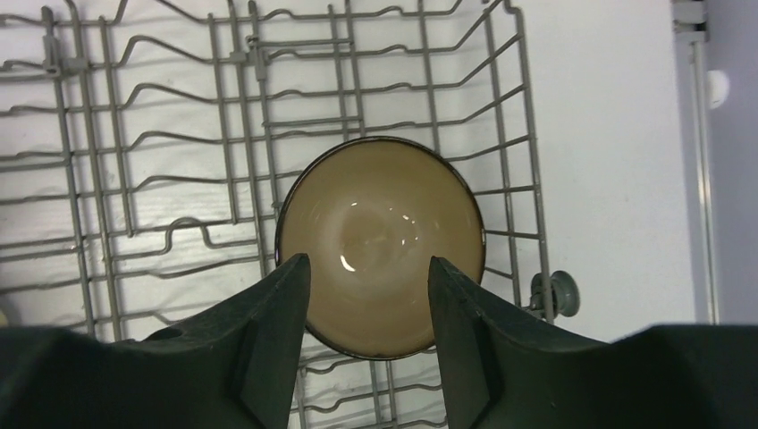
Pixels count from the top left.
1. If a hand at the photo's centre reaches for the dish rack at pixel (151, 173), does it go left or right?
left
2. Which direction, left or right, would you tug the dish rack at pixel (151, 173) to get it nearer the middle of the image?
right
